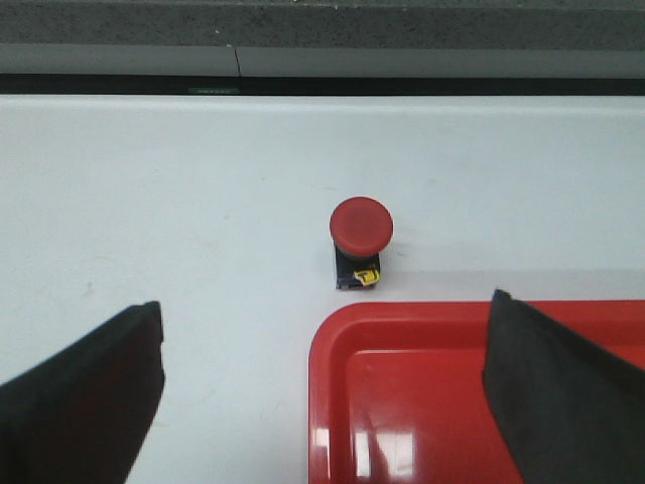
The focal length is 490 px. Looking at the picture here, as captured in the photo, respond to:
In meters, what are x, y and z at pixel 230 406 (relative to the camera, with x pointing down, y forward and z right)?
(0.121, 0.322, -0.060)

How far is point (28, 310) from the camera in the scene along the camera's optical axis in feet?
1.14

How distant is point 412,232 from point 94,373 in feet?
1.04

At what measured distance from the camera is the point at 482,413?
12.55 inches

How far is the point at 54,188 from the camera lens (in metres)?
0.39

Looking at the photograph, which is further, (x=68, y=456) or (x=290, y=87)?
(x=290, y=87)

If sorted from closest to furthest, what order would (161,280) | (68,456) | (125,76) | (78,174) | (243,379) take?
(68,456) < (243,379) < (161,280) < (78,174) < (125,76)

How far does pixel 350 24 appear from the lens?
0.36 metres

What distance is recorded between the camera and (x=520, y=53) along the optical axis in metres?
0.40

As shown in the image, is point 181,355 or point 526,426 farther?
point 181,355

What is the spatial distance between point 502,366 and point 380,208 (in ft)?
0.67

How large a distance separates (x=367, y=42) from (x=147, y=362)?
333 millimetres

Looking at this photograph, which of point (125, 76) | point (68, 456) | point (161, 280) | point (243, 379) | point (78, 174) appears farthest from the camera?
point (125, 76)

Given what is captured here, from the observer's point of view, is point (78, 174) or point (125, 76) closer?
point (78, 174)

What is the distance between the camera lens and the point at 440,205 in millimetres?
388

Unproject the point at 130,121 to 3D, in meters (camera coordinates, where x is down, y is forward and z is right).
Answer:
(-0.083, 0.421, -0.163)

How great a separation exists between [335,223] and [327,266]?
0.07m

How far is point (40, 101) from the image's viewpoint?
0.43 m

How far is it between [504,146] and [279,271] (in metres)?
0.21

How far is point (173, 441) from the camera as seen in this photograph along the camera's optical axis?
0.31m

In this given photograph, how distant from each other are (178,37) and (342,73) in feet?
0.45

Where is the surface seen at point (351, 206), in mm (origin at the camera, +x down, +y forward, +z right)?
(-8, 303, 17)

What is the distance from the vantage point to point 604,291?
35.5cm
